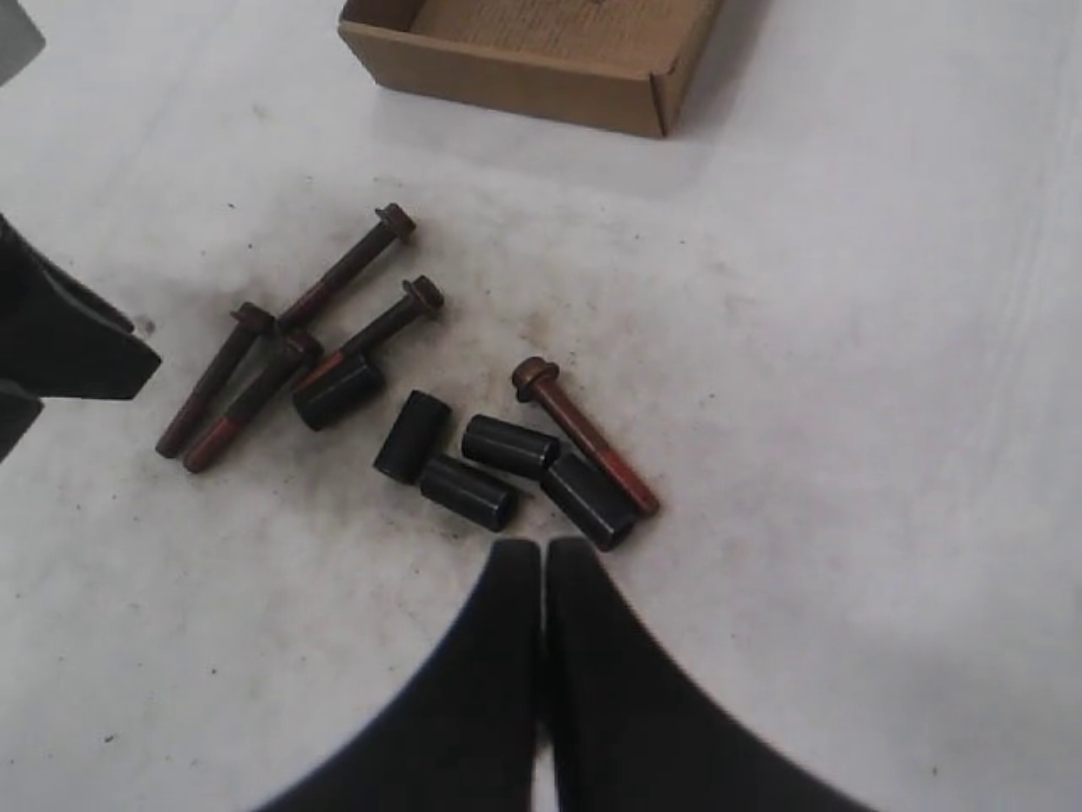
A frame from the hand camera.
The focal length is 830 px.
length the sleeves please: 1.5 inches
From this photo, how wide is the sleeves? 0.7 inches
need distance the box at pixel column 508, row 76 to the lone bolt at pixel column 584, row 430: 6.2 inches
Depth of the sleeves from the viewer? 12.3 inches
